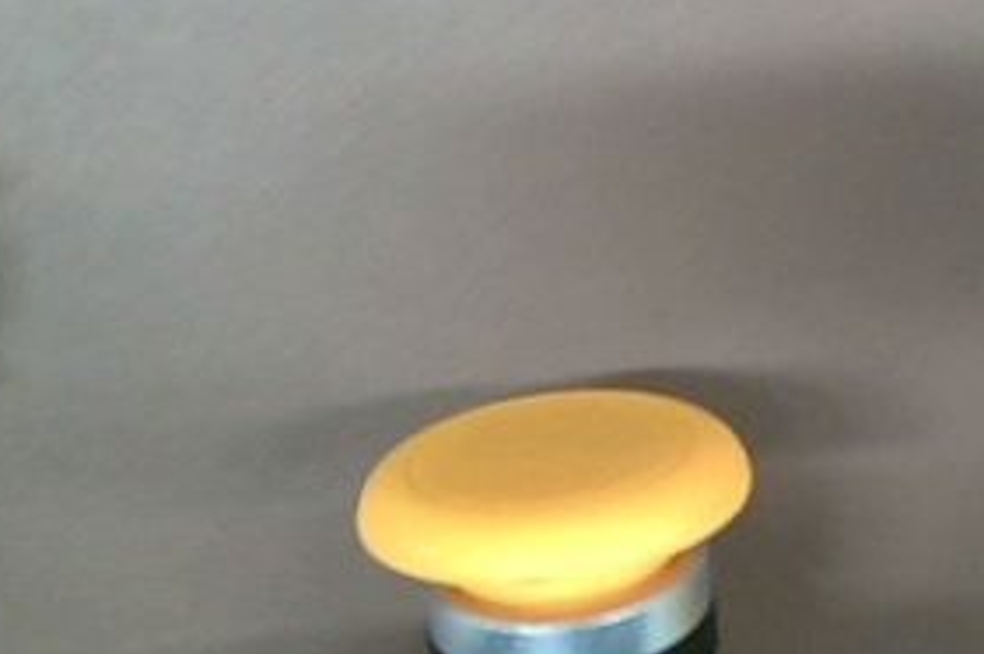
Operator: Measure the width of the round yellow-orange cap at x=541, y=501 from the image. Reply in plain English.
Robot: Just about 3.8cm.
